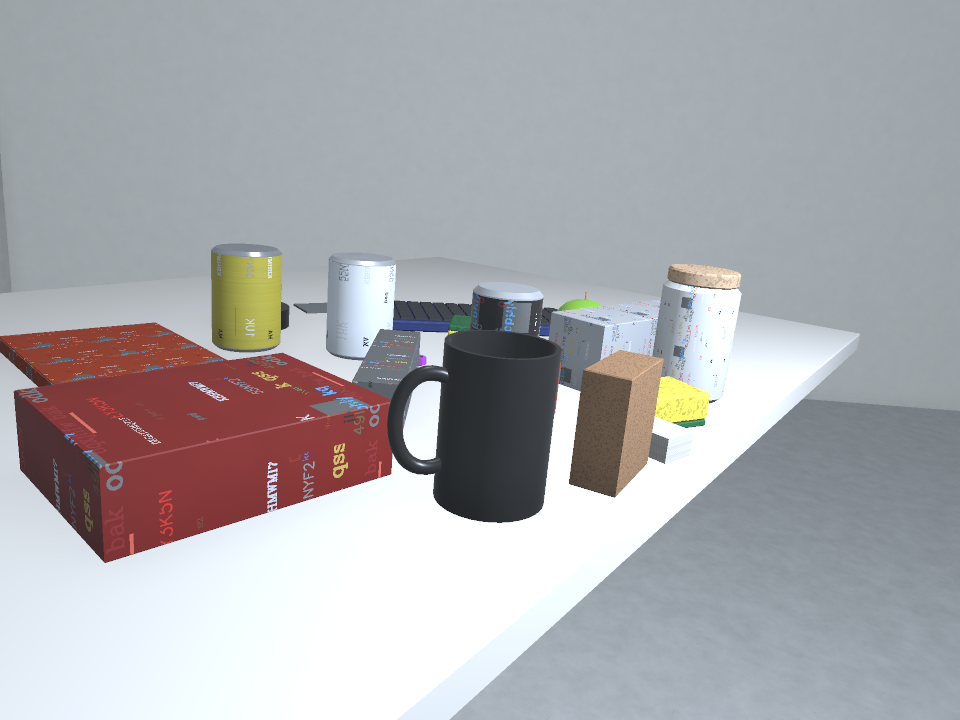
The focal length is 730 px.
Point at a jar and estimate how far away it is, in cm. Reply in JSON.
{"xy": [698, 325], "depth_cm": 73.3}
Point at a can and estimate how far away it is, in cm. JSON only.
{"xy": [358, 302], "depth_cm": 78.8}
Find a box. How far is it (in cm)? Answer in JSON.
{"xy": [615, 421], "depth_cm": 51.1}
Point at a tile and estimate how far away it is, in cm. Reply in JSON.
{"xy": [312, 307], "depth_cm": 104.0}
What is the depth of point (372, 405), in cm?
50.0
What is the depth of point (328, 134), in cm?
369.6
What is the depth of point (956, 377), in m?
4.096
